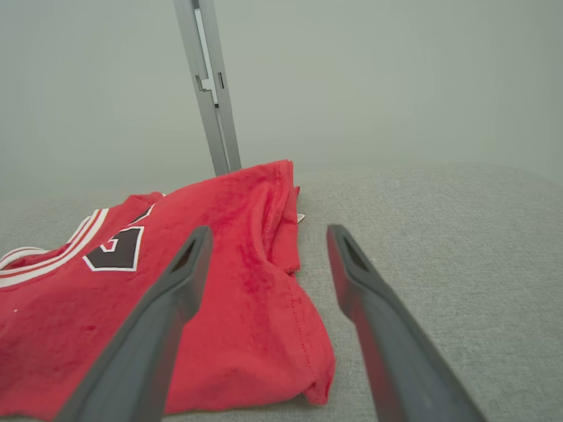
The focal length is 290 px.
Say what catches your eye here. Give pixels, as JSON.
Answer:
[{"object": "garment", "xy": [212, 281]}]

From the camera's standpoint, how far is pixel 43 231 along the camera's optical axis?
1.186 feet

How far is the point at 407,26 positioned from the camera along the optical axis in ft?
1.941

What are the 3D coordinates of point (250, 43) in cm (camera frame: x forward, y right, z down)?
(61.5, -6.7, -36.2)

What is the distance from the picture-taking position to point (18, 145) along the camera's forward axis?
757mm

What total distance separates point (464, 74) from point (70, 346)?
797 mm

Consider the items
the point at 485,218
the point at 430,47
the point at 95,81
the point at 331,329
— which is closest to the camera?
the point at 331,329

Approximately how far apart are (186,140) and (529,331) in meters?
0.722

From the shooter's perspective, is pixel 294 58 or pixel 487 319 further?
pixel 294 58

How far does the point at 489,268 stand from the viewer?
0.256 metres

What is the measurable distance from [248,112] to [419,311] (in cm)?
59.1

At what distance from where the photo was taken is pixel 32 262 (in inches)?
11.00

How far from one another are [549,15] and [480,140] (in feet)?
0.866

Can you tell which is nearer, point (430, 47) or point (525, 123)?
point (430, 47)

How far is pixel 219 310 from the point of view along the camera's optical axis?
217 millimetres

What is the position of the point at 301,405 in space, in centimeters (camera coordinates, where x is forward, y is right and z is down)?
(17.5, 1.2, 11.8)

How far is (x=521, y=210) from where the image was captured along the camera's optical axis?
1.078ft

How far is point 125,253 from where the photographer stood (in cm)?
22.5
